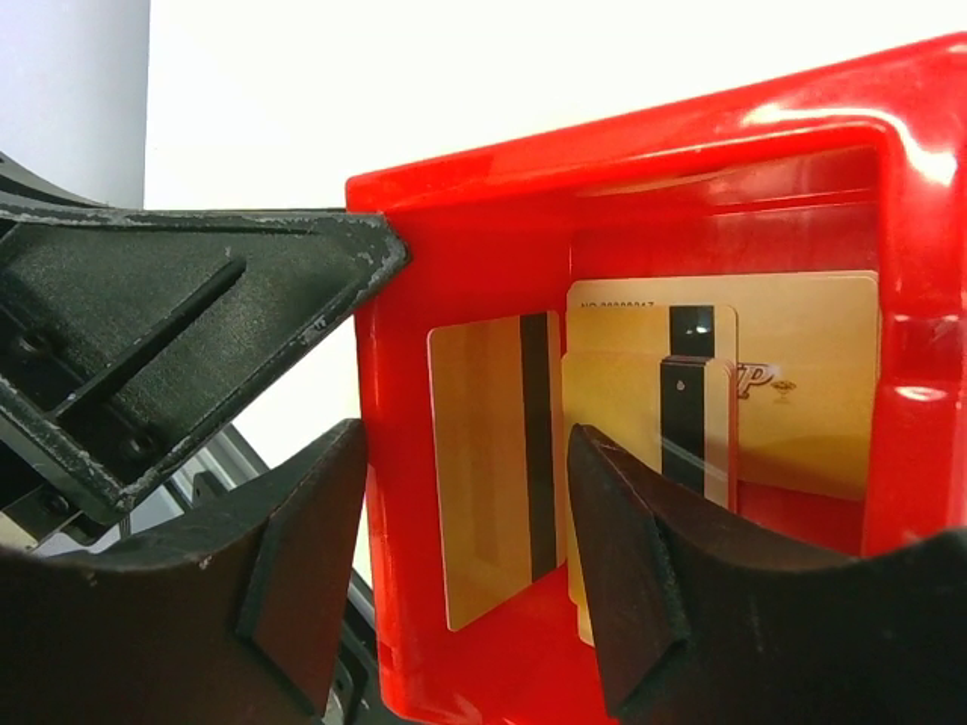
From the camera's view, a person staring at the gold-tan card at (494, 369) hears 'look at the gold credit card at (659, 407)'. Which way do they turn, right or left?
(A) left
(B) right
B
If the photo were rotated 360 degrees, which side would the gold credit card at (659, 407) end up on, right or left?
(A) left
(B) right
B
